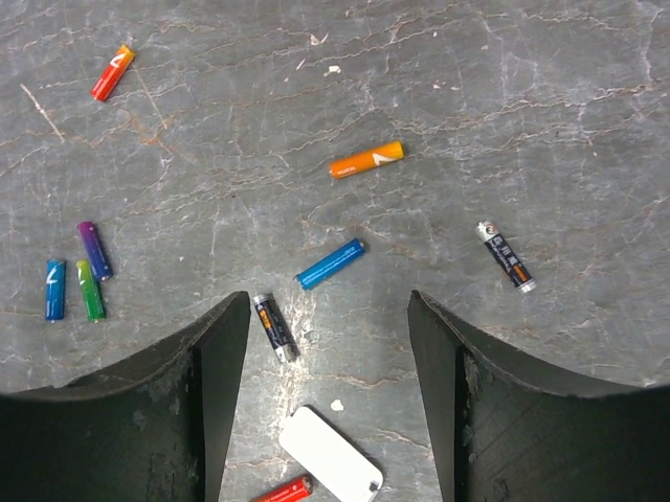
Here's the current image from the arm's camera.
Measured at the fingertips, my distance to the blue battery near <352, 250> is 0.08 metres.
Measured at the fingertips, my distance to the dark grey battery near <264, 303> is 0.10 metres.
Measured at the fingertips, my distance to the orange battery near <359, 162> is 0.11 metres.
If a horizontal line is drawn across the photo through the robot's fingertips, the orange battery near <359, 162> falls above it.
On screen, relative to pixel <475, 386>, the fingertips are higher.
